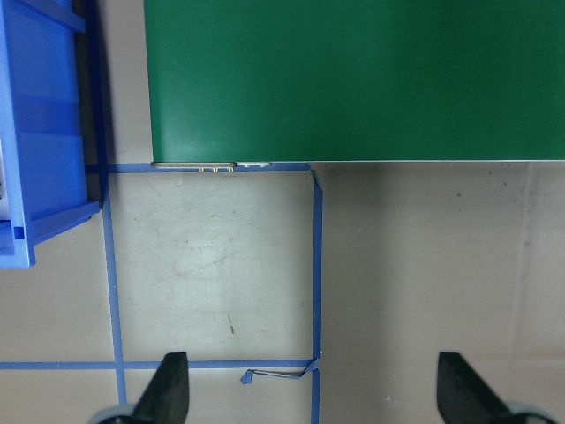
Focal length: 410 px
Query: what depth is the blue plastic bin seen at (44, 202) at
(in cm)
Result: 36.7 cm
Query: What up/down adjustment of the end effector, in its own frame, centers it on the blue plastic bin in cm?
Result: 4.5 cm up
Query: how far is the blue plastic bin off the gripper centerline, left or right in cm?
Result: 22.9 cm left
